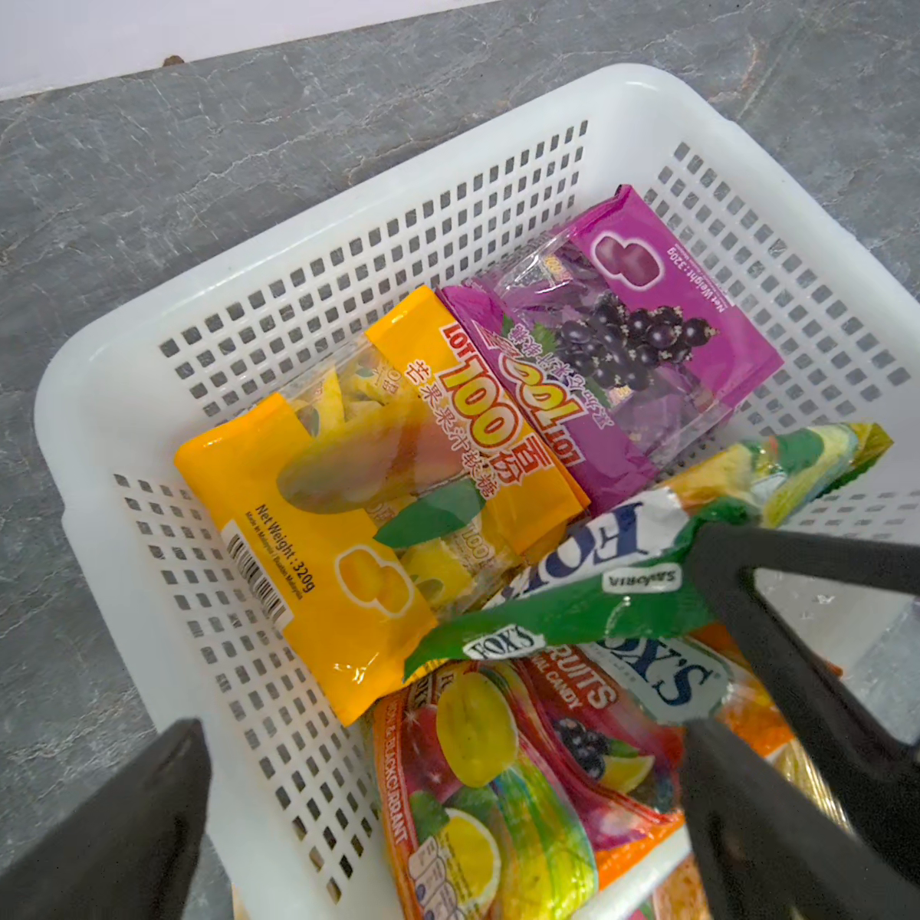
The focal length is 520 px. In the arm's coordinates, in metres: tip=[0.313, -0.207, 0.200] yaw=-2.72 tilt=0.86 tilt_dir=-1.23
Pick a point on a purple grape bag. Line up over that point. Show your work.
Purple grape bag: at (602, 323)
Going straight down, the gripper lands at: (407, 707)
Offset right in the picture ≈ 0.098 m
Offset up in the picture ≈ 0.173 m
Picture right, in the arm's axes = (cos(yaw), sin(yaw)) = (cos(-2.72), sin(-2.72)) = (-0.912, -0.409)
Picture up, in the arm's axes = (-sin(yaw), cos(yaw)) = (0.409, -0.912)
Move = offset right * picture right + offset up * picture up = 0.098 * (-0.912, -0.409) + 0.173 * (0.409, -0.912) = (-0.019, -0.198) m
Target = tip + move = (0.313, -0.207) + (-0.019, -0.198) = (0.294, -0.405) m
Distance to move = sqrt((-0.019)^2 + (-0.198)^2) = 0.199 m
Already lined up (within 0.02 m)? 0.199 >= 0.02, so no
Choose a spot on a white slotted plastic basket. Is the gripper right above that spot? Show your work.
White slotted plastic basket: at (168, 366)
Going straight down, the gripper lands at: (407, 707)
Offset right in the picture ≈ -0.109 m
Offset up in the picture ≈ 0.129 m
Picture right, in the arm's axes = (cos(yaw), sin(yaw)) = (cos(-2.72), sin(-2.72)) = (-0.912, -0.409)
Picture up, in the arm's axes = (-sin(yaw), cos(yaw)) = (0.409, -0.912)
Move = offset right * picture right + offset up * picture up = -0.109 * (-0.912, -0.409) + 0.129 * (0.409, -0.912) = (0.152, -0.073) m
Target = tip + move = (0.313, -0.207) + (0.152, -0.073) = (0.465, -0.280) m
Distance to move = sqrt(0.152^2 + (-0.073)^2) = 0.169 m
Lined up (within 0.02 m)? 0.169 >= 0.02, so no
